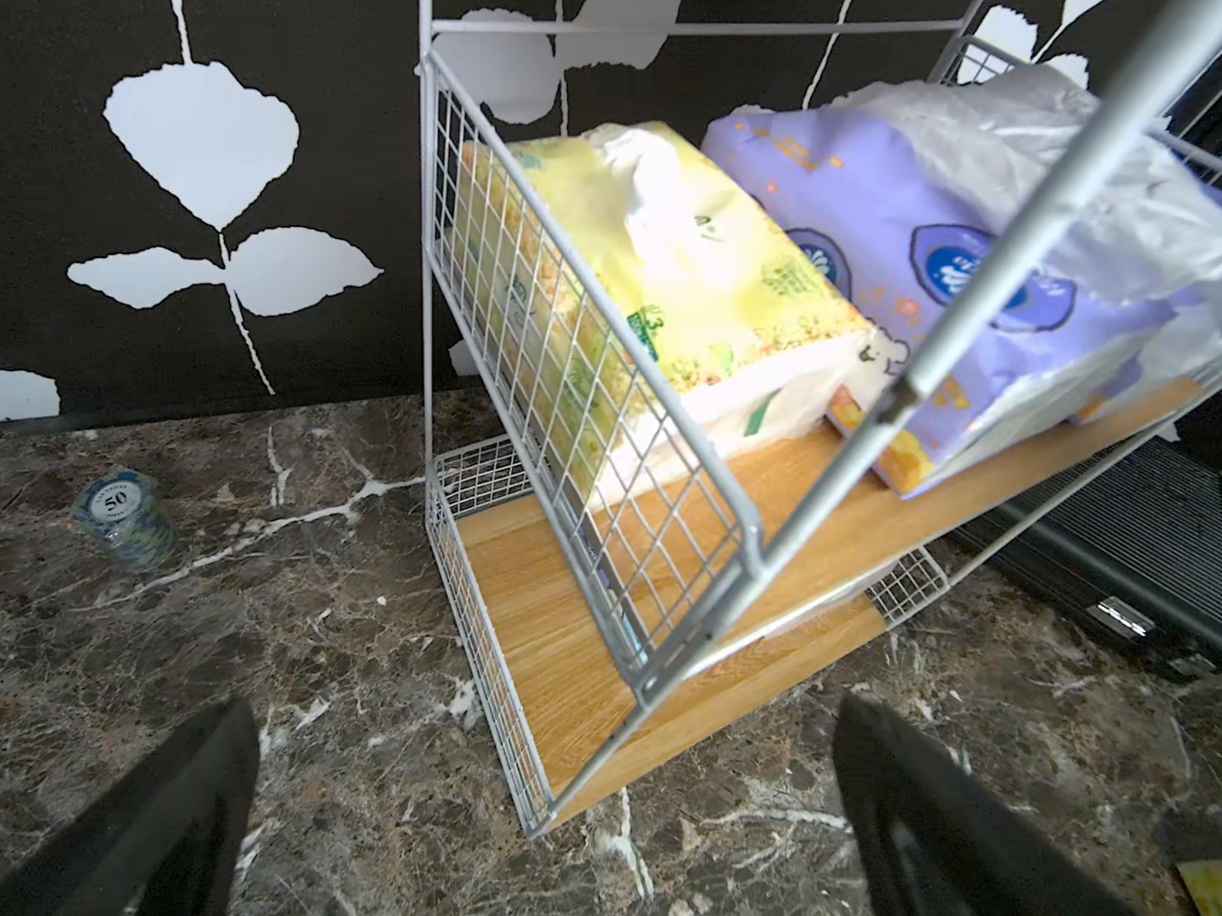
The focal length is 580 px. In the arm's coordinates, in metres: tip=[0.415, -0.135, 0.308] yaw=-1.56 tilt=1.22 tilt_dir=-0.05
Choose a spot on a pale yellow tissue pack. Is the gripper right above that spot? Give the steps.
Pale yellow tissue pack: at (744, 324)
Where the gripper would land: (469, 901)
Gap right in the image ≈ 0.054 m
Gap up in the image ≈ 0.099 m
Image right, in the arm's axes = (cos(yaw), sin(yaw)) = (cos(-1.56), sin(-1.56)) = (0.011, -1.000)
Image up, in the arm's axes = (-sin(yaw), cos(yaw)) = (1.000, 0.011)
Move = gap right × image right + gap up × image up = 0.054 × (0.011, -1.000) + 0.099 × (1.000, 0.011) = (0.100, -0.053) m
Goal = tip + move = (0.415, -0.135) + (0.100, -0.053) = (0.515, -0.188) m
Length of the move = √(0.100² + (-0.053)²) = 0.113 m
Lined up (within 0.02 m)? 0.113 ≥ 0.02, so no
